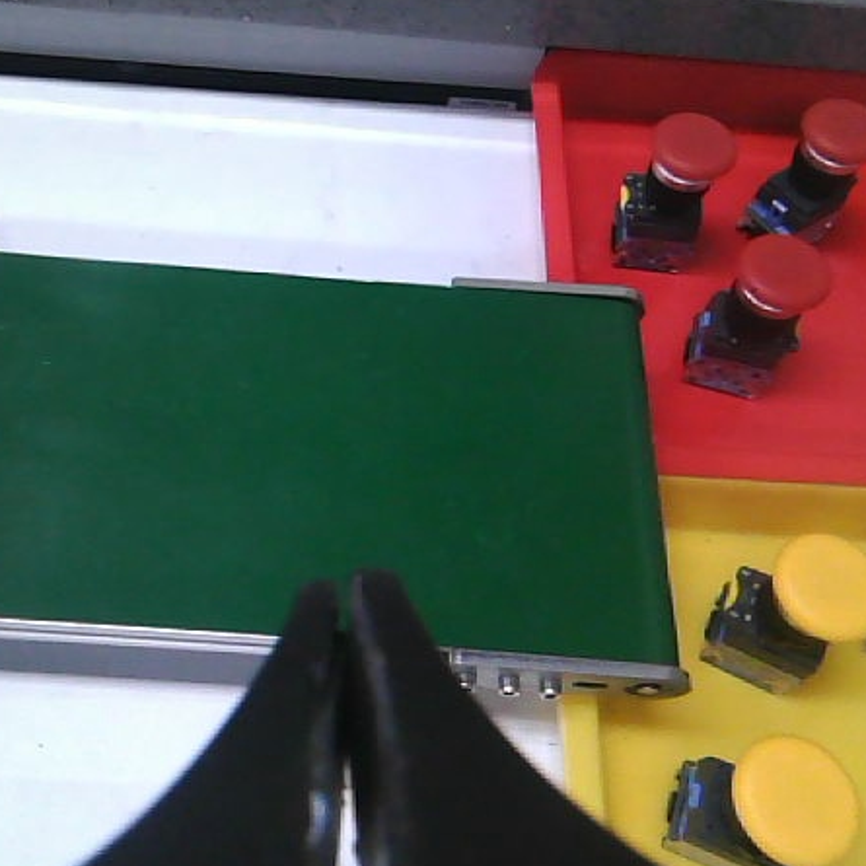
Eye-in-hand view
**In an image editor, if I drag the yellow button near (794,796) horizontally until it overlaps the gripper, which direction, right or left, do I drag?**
left

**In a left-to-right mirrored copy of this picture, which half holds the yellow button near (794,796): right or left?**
left

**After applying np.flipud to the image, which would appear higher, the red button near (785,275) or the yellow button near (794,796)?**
the yellow button

